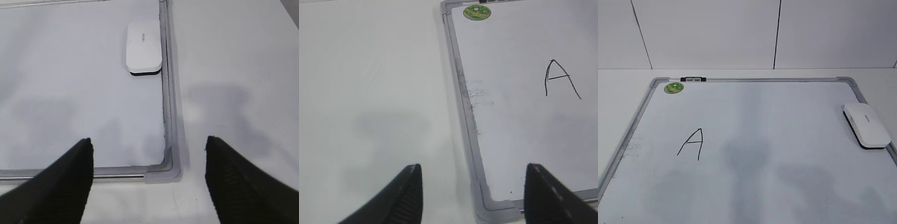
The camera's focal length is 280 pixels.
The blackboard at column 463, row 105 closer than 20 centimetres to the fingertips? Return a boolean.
false
